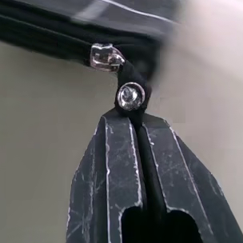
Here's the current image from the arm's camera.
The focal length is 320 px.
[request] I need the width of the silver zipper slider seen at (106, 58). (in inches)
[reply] ~0.4 in
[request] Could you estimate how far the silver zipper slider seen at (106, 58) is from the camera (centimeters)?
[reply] ~9.5 cm
